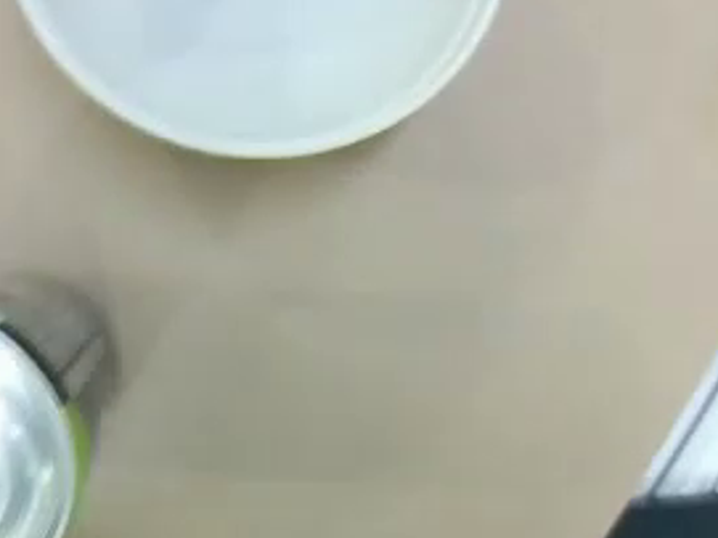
From the camera's viewpoint, the closer of the surface at 62,218 and the surface at 30,364 is the surface at 30,364.
The distance between the lens and the surface at 49,218 is 23 centimeters.
The picture puts the surface at 629,290 at a depth of 26 centimeters.
The surface at 62,218 and the surface at 393,491 sit about 11 centimeters from each other.
